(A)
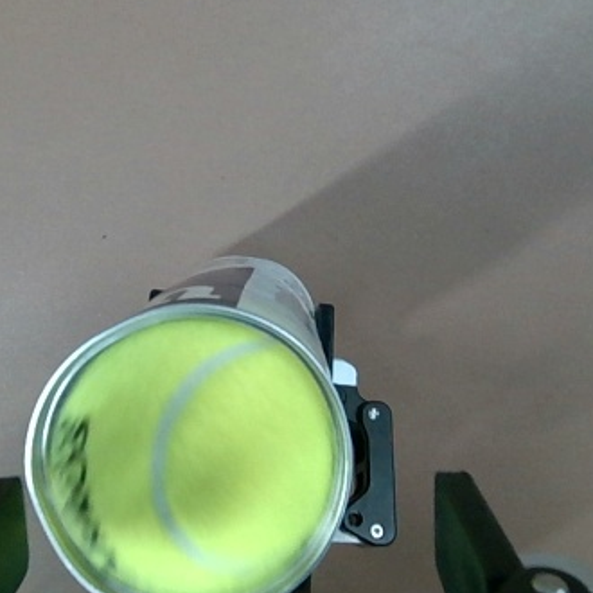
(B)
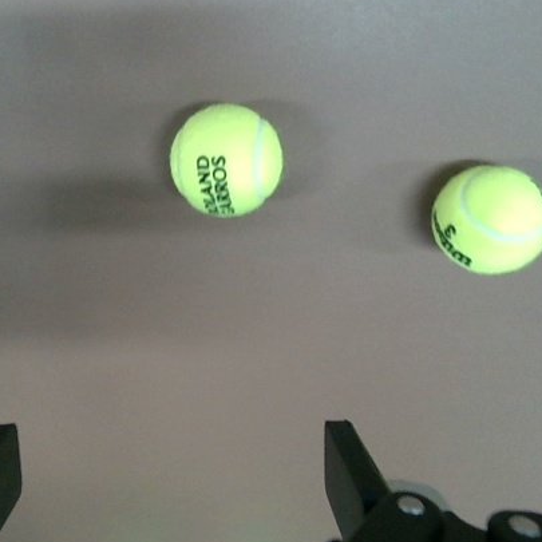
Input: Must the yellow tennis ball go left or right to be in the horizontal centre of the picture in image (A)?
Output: right
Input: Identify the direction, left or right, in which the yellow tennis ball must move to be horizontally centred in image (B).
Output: left
